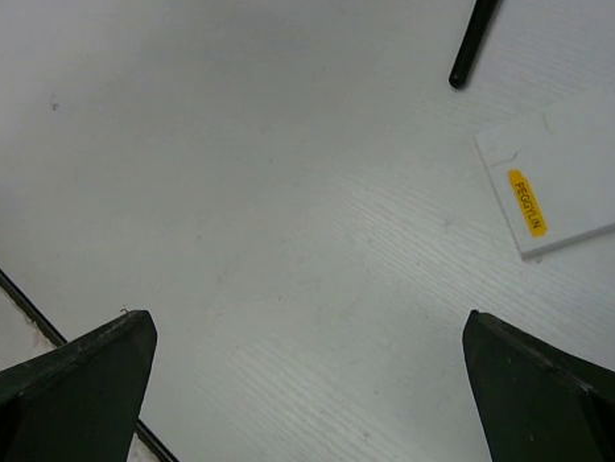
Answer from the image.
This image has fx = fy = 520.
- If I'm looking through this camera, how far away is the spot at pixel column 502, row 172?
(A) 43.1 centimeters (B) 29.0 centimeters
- (B)
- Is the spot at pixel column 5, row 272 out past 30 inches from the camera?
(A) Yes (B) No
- (B)
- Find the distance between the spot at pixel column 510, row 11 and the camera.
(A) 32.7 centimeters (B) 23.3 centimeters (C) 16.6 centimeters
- (A)
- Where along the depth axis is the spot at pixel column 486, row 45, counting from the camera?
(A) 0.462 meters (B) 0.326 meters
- (B)
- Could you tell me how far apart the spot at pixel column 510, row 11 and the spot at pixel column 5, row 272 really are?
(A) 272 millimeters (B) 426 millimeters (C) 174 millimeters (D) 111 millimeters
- (B)
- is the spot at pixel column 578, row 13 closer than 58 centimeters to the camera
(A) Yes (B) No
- (A)
